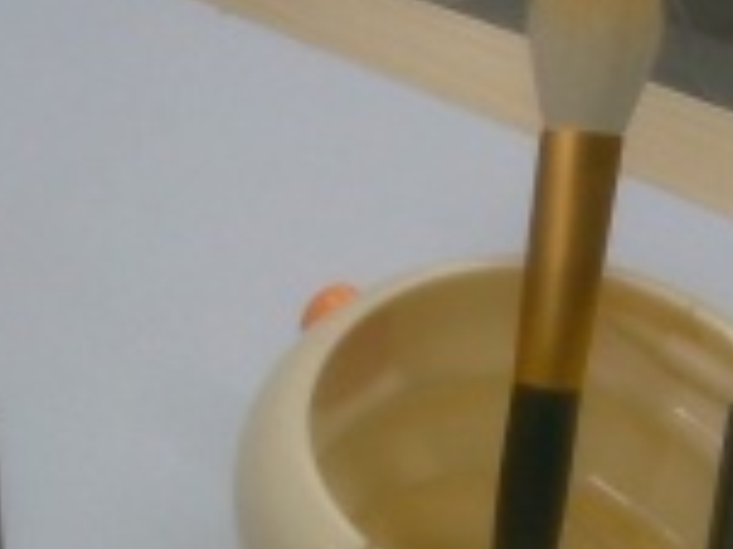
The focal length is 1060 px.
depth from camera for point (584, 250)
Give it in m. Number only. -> 0.191
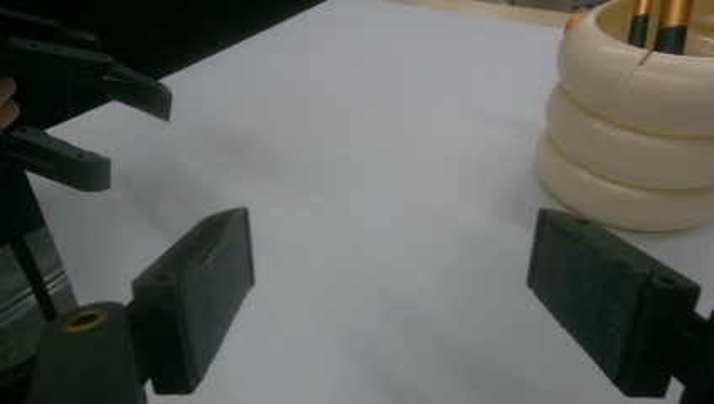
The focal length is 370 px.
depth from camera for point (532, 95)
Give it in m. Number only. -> 0.319
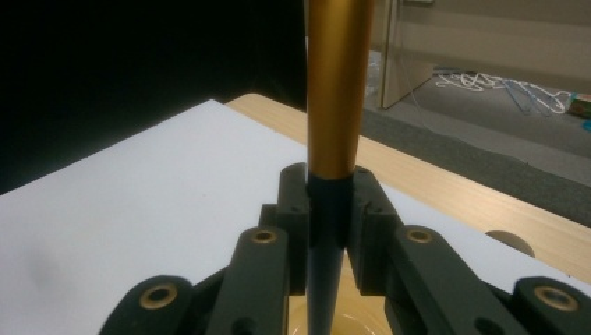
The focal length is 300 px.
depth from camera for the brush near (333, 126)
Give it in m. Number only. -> 0.073
